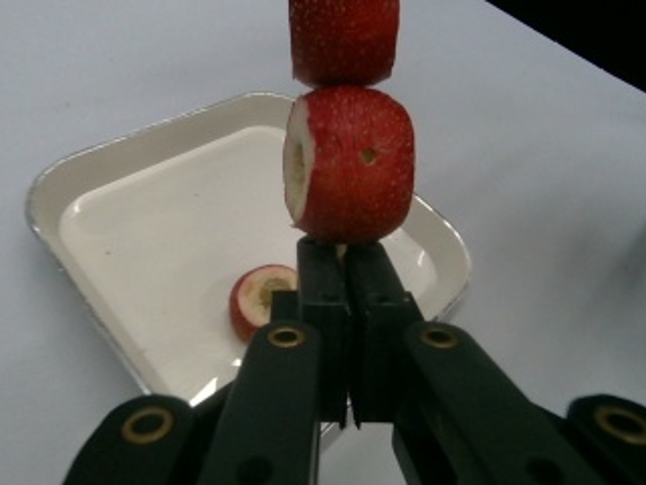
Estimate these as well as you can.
**Question:** Find which of pixel (396, 328) and the tray located at (93, 182) lies farther from the camera. Reply in plain English.
**Answer:** Farther: the tray located at (93, 182)

**Question:** how far away is pixel (451, 178) from the camera in this shot
(in mm) A rough figure will do. Reply in plain English.
**Answer:** 266 mm or so.

**Question:** What's the straight distance from pixel (396, 328) over to the tray located at (93, 182)? (in mm) A rough figure will do. Reply in plain English.
**Answer:** They're about 166 mm apart.

**Question:** depth of pixel (219, 91)
(in mm) A rough figure will do. Reply in plain English.
**Answer:** Roughly 259 mm.

